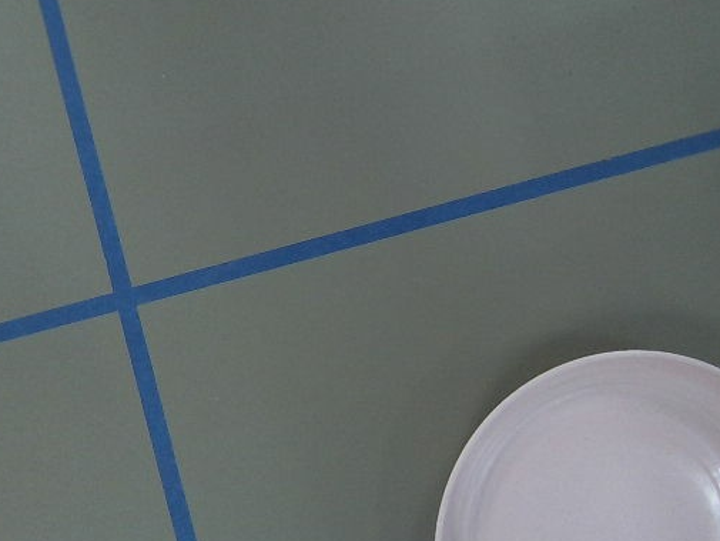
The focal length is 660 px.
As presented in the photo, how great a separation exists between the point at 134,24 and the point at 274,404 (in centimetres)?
22.3

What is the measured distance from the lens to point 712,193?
362 mm

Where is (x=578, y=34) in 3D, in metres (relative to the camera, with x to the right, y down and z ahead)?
(0.121, -0.130, 0.371)

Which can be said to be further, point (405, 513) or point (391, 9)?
point (391, 9)

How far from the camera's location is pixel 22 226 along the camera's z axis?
1.196 ft

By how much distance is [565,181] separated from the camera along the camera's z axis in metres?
0.364

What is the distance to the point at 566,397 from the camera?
0.341 metres

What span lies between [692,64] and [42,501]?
1.401ft

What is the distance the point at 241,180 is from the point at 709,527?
312 mm

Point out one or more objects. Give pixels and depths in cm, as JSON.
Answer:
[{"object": "plate", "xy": [625, 498], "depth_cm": 34.4}]

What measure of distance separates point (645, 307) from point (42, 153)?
0.340 m

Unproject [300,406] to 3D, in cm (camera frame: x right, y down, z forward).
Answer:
(-3.2, 7.3, 35.5)

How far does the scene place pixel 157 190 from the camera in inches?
14.39

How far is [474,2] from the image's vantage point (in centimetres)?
37.3

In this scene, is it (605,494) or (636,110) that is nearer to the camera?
(605,494)

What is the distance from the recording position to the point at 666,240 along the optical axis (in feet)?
1.182

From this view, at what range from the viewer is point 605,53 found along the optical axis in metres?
0.370
